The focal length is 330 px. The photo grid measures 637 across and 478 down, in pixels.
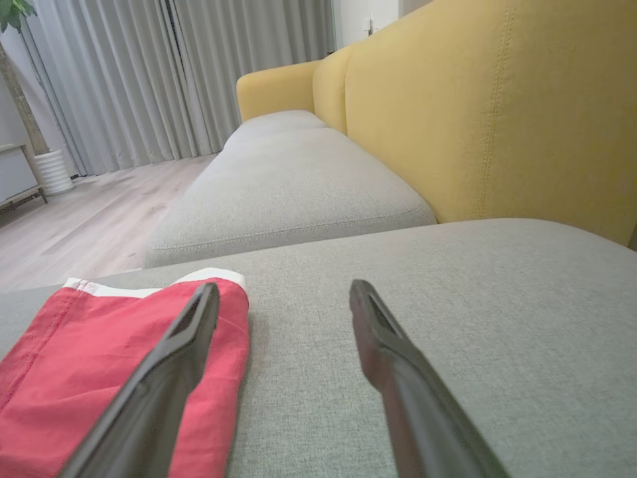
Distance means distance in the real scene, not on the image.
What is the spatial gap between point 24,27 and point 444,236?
4.262m

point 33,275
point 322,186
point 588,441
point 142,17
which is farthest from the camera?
point 142,17

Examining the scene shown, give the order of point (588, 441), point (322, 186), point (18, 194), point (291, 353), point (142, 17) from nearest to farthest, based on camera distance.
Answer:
1. point (588, 441)
2. point (291, 353)
3. point (322, 186)
4. point (18, 194)
5. point (142, 17)

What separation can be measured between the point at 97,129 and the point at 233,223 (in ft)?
11.801

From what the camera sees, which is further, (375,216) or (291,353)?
(375,216)

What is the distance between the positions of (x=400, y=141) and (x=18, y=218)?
2.780 m

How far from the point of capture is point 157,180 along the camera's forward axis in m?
2.669

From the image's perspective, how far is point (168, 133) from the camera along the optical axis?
3.365m

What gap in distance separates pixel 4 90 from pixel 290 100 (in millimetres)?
2494

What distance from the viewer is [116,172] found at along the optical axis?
127.87 inches

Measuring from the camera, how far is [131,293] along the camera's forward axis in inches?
9.95

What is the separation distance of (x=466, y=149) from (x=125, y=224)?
1.768 metres

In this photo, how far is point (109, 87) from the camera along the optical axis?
10.229 feet

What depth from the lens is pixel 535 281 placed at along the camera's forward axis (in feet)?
0.997

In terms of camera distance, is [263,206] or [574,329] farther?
[263,206]

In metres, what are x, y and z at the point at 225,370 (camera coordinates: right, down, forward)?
(-0.058, 0.083, 0.194)

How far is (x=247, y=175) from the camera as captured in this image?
801mm

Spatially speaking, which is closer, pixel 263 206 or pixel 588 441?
pixel 588 441

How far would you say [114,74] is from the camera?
309.9cm

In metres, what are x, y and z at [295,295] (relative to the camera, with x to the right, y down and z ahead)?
(-0.021, 0.053, 0.302)

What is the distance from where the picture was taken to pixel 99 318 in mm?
231

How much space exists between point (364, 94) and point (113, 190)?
2.322 meters

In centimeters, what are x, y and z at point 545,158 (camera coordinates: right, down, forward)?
(33.0, -11.7, 52.2)
